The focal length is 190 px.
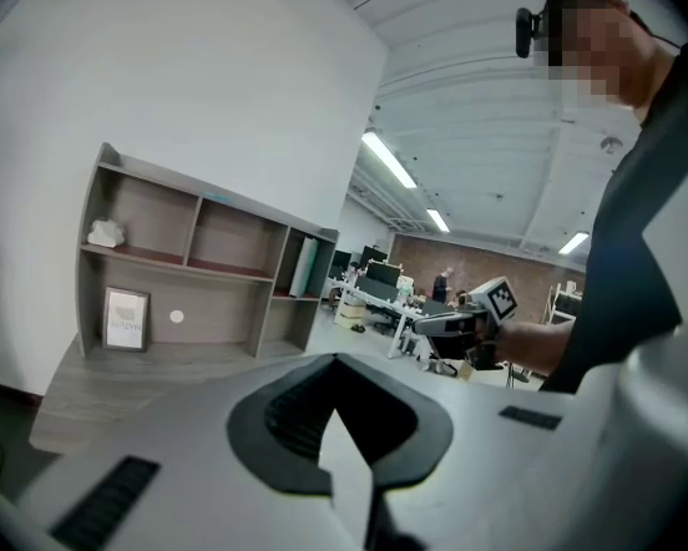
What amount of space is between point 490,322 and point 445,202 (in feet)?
12.603

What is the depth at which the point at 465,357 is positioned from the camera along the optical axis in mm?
312

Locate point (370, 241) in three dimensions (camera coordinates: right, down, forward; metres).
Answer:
(0.689, -0.871, 4.683)

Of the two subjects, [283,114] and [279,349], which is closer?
[283,114]

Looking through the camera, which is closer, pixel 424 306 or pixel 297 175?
pixel 297 175

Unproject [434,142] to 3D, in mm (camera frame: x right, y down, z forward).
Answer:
(1143, -1617, 1879)

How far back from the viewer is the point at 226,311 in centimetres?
67.4

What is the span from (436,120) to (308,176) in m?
1.815

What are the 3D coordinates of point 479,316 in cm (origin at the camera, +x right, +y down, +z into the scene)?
(23.2, 7.2, 28.4)

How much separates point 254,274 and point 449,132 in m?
2.418

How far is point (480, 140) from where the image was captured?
5.033ft

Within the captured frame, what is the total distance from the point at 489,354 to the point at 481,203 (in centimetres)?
367.6

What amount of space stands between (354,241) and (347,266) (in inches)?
34.45

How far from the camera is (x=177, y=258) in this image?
18.19 inches

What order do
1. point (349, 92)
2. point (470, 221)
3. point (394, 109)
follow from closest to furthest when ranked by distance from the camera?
point (349, 92), point (394, 109), point (470, 221)

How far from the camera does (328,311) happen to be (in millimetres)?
3912

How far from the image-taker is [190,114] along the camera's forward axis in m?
0.367

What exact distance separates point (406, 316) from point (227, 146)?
101.73 inches

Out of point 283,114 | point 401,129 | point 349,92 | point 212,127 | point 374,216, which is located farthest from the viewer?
point 374,216

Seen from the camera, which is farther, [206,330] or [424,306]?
[424,306]

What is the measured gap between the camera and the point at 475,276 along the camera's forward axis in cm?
398.9

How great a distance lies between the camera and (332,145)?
808 millimetres

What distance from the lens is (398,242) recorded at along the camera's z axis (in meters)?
5.170
